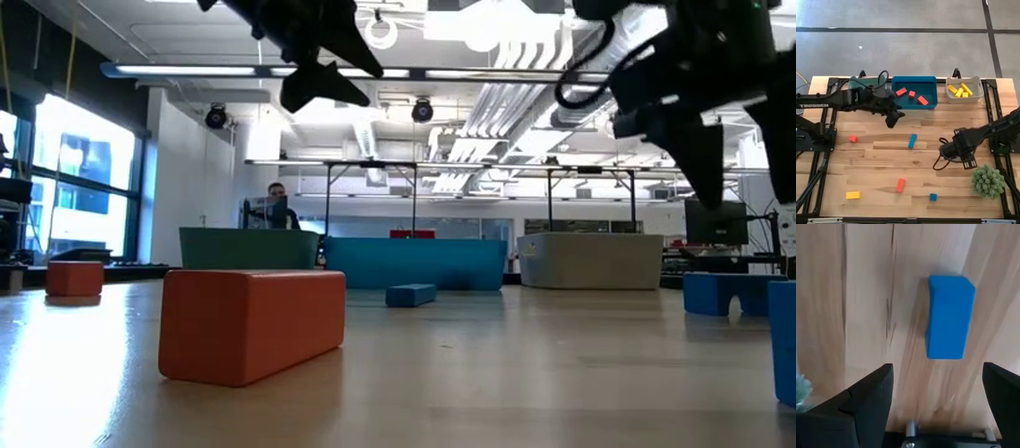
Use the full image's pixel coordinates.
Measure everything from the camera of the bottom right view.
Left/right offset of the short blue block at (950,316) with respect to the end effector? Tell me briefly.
Roughly 1.0 cm to the right.
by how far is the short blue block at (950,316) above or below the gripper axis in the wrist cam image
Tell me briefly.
1.8 cm up in the tool frame.
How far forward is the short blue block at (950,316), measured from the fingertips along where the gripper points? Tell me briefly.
About 4.7 cm, forward only.
